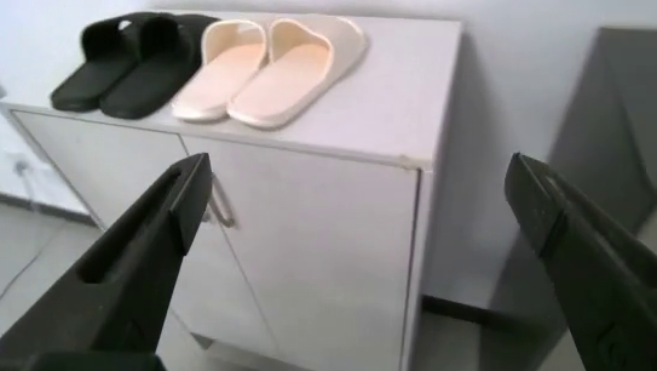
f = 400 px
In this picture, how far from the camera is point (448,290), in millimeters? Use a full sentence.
Point (448,290) lies at roughly 1069 millimeters from the camera.
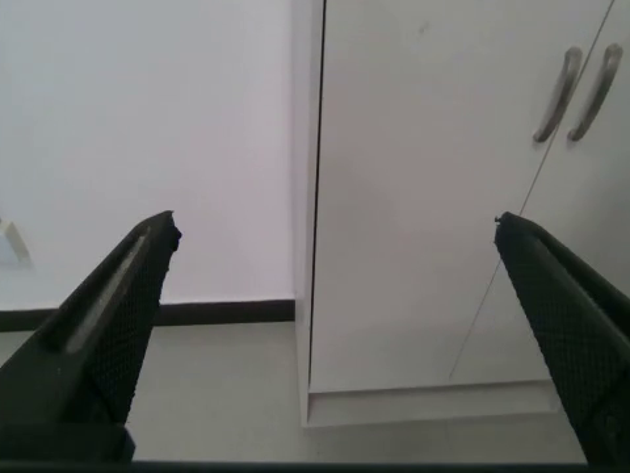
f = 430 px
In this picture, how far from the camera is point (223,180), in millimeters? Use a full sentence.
Point (223,180) lies at roughly 828 millimeters from the camera.
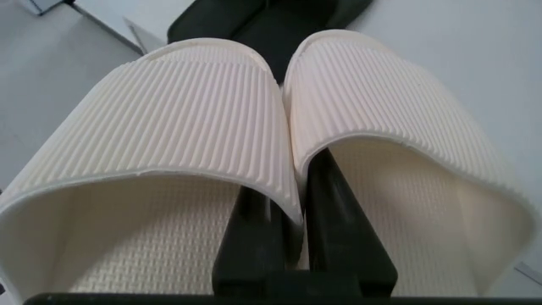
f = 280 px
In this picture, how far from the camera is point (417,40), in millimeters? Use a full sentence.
Point (417,40) lies at roughly 325 millimeters from the camera.
